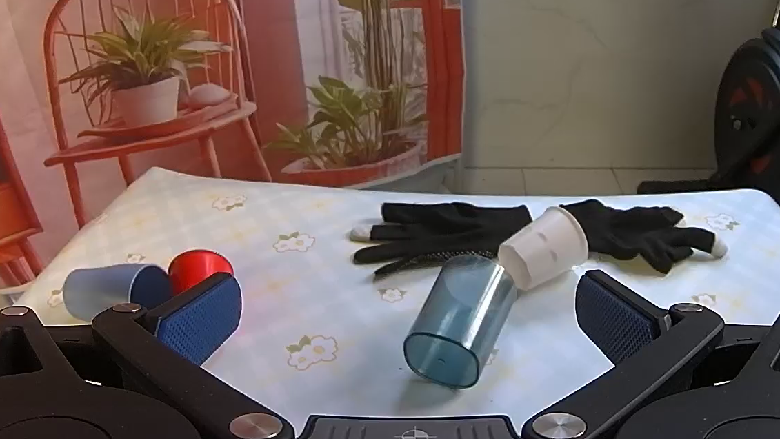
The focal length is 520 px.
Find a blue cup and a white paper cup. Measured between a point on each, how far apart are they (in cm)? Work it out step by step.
Blue cup: pixel (93, 290), depth ~ 40.5 cm
White paper cup: pixel (549, 246), depth ~ 45.6 cm
Offset in the image plane ~ 42.5 cm
Depth offset = 45.6 - 40.5 = 5.1 cm
Total distance = sqrt(offset in the image plane**2 + depth offset**2) = sqrt(42.5**2 + 5.1**2) = 42.8 cm
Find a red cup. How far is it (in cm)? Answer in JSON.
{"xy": [189, 265], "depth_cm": 43.4}
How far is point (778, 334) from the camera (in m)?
0.07
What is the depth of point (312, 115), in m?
1.11
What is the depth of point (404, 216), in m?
0.58
